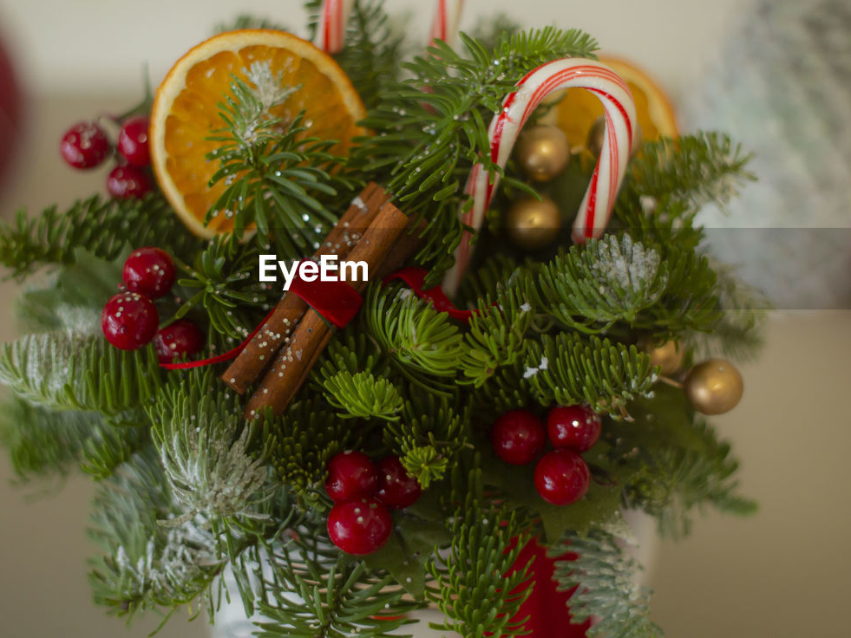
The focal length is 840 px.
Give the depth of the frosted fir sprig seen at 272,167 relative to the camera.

About 246 mm.

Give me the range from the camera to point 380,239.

About 244 mm.

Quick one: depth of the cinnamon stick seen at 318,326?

About 244 mm.

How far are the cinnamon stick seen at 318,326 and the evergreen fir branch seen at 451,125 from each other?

About 69 mm.

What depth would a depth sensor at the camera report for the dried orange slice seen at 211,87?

About 271 mm.

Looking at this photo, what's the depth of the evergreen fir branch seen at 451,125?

About 240 mm.

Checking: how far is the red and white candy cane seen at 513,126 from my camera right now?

About 248 mm.

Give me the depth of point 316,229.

About 257 mm.

